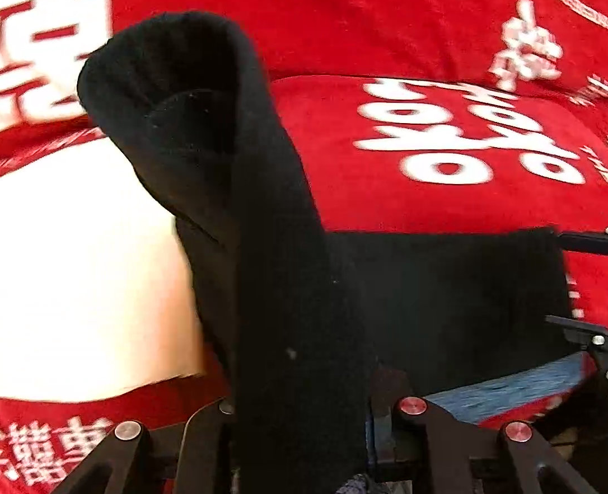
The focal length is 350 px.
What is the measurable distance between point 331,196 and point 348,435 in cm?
32.3

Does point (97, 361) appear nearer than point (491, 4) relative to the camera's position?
Yes

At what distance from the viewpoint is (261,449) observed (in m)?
0.065

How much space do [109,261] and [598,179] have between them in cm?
72.3

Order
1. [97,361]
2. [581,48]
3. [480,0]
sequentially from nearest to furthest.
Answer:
[97,361] → [480,0] → [581,48]

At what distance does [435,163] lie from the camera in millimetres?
410

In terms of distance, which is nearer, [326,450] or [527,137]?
[326,450]

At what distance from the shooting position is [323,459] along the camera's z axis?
0.067 meters

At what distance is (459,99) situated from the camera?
0.530m

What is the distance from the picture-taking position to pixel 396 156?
41.7 centimetres

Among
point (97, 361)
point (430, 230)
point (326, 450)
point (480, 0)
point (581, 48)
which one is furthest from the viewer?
point (581, 48)

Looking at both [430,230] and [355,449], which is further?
[430,230]

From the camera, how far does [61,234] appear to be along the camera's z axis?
0.324 m

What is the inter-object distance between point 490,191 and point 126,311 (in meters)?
0.431

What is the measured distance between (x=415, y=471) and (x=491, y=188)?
40.6 centimetres

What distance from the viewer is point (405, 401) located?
8.2 cm

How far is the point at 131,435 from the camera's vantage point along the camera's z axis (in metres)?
0.067

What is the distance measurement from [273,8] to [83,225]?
37.6cm

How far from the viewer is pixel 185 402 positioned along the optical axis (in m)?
0.257

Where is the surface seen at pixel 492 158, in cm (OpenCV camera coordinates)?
(26.4, -12.7, 42.6)

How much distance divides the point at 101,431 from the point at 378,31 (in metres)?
0.609

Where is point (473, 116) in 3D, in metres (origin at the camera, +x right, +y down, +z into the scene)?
(0.277, -0.218, 0.495)

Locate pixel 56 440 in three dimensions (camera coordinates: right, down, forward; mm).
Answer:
(-230, 175, 219)
